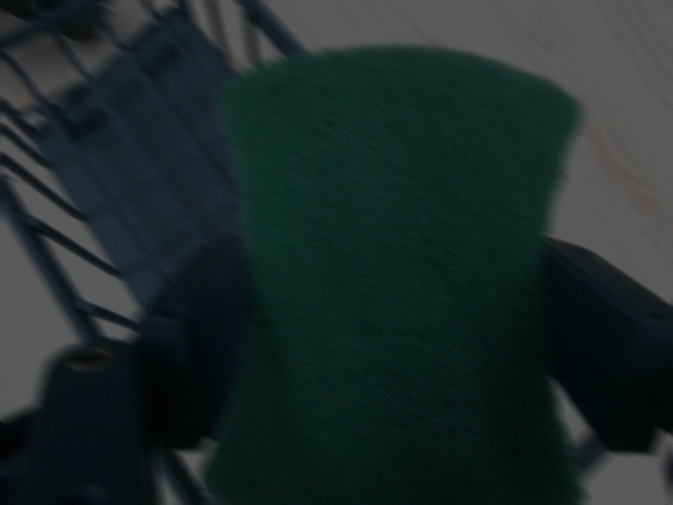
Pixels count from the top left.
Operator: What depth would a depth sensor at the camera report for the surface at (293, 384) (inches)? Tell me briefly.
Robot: Its depth is about 3.3 inches.
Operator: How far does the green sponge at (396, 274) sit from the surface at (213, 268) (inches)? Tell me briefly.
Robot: About 1.3 inches apart.
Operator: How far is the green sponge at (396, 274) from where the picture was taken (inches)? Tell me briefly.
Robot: The camera is 3.3 inches from the green sponge at (396, 274).
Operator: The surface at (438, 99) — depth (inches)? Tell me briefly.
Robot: Depth: 3.4 inches.
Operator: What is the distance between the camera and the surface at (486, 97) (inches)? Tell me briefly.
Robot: 3.3 inches.
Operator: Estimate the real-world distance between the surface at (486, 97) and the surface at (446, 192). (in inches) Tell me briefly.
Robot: 0.8 inches
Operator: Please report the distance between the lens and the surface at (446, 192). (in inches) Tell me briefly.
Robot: The camera is 3.3 inches from the surface at (446, 192).
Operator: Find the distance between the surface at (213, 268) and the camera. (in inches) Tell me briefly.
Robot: Around 3.3 inches.
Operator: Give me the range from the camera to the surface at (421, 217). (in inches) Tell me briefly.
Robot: Maybe 3.3 inches.
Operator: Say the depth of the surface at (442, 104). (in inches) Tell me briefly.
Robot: It's 3.4 inches away.
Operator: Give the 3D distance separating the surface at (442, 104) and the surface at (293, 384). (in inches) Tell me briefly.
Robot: 2.3 inches
